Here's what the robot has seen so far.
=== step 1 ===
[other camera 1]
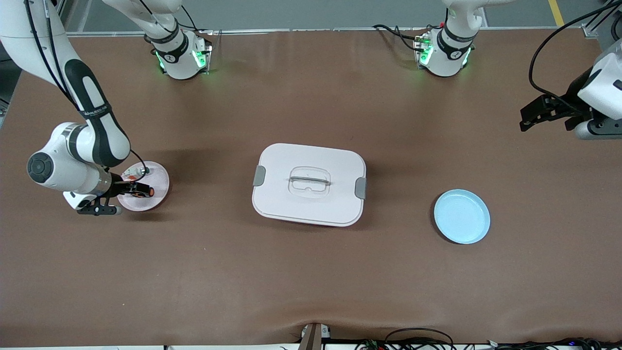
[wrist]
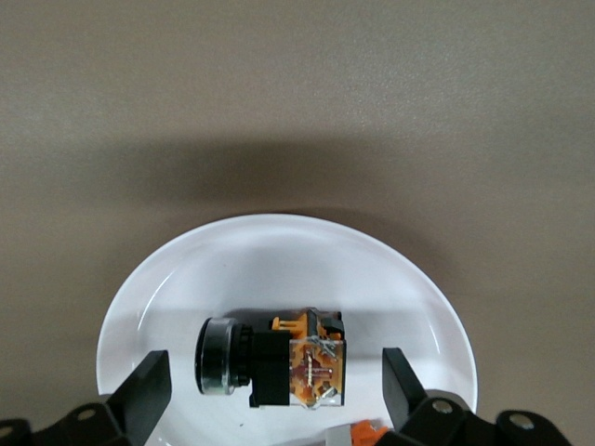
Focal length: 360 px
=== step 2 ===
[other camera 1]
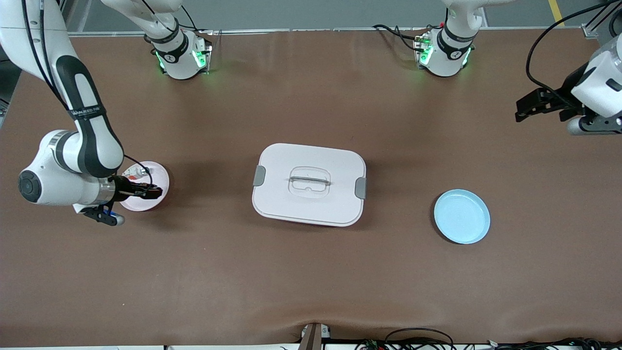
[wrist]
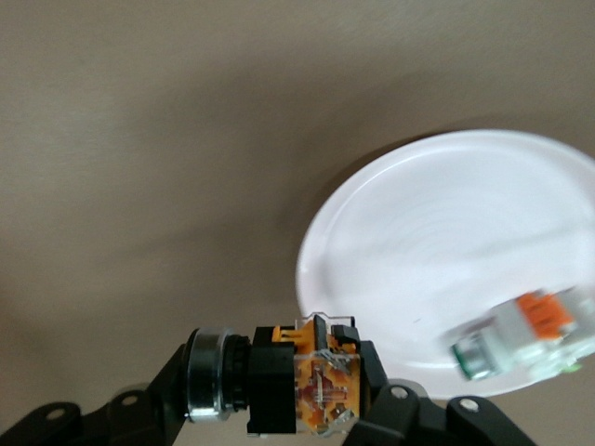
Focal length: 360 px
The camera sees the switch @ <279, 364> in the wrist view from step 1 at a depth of 6.2 inches.
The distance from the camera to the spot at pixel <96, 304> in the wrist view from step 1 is 7.6 inches.
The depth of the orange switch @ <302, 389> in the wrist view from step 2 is 5.1 inches.
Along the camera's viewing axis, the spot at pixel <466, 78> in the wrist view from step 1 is 6.0 inches out.
